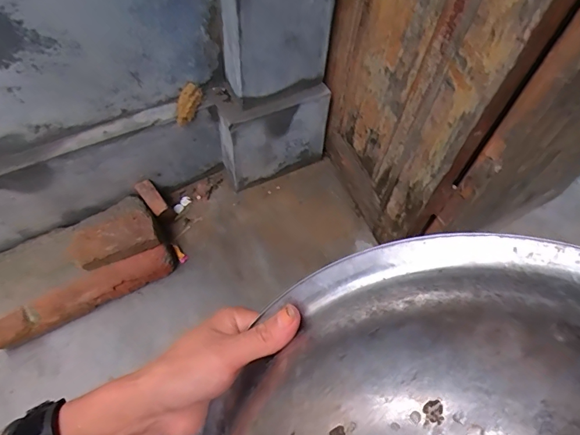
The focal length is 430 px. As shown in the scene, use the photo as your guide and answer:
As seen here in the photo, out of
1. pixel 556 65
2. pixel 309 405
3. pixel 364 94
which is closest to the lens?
pixel 309 405

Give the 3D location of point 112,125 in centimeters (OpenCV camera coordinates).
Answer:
(-51.9, -26.9, 123.6)

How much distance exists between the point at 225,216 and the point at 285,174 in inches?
10.30

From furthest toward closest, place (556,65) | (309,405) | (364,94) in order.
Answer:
(364,94) → (556,65) → (309,405)

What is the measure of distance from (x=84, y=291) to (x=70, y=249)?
135 millimetres

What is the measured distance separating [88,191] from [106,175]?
78 millimetres

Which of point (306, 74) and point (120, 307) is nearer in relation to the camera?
point (306, 74)

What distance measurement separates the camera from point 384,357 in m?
0.190

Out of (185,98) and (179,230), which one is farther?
(179,230)

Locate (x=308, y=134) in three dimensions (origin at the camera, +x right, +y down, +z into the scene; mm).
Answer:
(58, -271, 1401)

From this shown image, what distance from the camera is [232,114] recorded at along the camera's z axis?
48.69 inches

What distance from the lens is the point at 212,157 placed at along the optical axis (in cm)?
145.2

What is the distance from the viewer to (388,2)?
94.6cm

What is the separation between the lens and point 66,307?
125.4cm

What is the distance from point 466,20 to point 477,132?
20.6 cm

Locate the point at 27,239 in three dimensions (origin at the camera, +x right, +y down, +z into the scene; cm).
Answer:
(-85.9, 7.1, 137.6)

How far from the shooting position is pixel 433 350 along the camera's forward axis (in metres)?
0.184

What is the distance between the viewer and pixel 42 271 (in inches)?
50.52

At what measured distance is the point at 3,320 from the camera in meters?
1.227

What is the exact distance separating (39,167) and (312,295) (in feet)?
3.767

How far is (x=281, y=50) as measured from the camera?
1135 millimetres

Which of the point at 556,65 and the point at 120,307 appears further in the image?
the point at 120,307

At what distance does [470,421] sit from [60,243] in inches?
53.97
